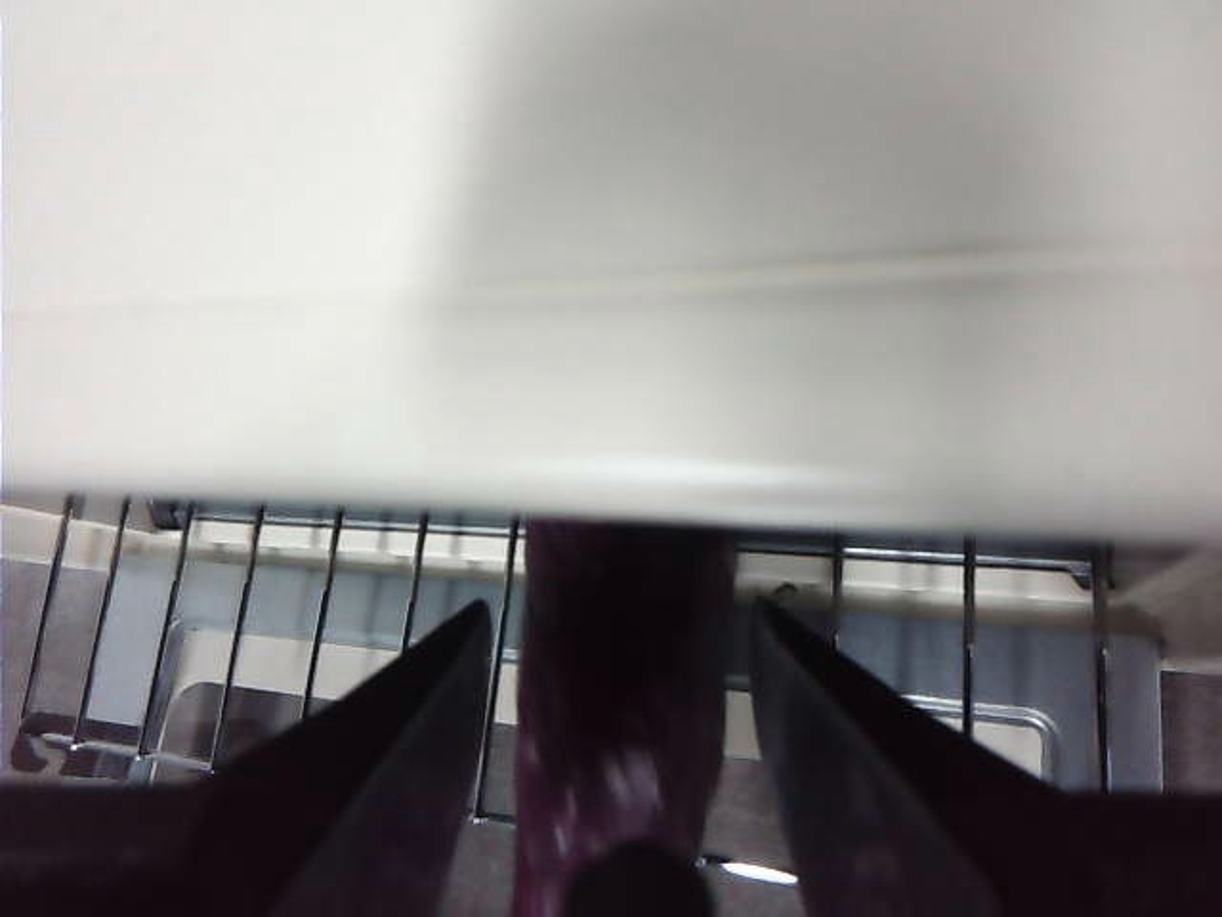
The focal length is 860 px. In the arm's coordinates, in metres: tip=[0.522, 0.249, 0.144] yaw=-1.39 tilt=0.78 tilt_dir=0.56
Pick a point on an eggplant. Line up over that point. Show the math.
Eggplant: at (621, 726)
Spot straight below the gripper: (625, 621)
Error right in the image ≈ 0.000 m
Error up in the image ≈ -0.015 m
Image right, in the arm's axes = (cos(yaw), sin(yaw)) = (cos(-1.39), sin(-1.39)) = (0.180, -0.984)
Image up, in the arm's axes = (-sin(yaw), cos(yaw)) = (0.984, 0.180)
Move = error right × image right + error up × image up = 0.000 × (0.180, -0.984) + (-0.015) × (0.984, 0.180) = (-0.015, -0.003) m
Goal = tip + move = (0.522, 0.249) + (-0.015, -0.003) = (0.507, 0.246) m
Distance to move = √((-0.015)² + (-0.003)²) = 0.015 m
Lined up already (within 0.02 m)? 0.015 < 0.02, so yes
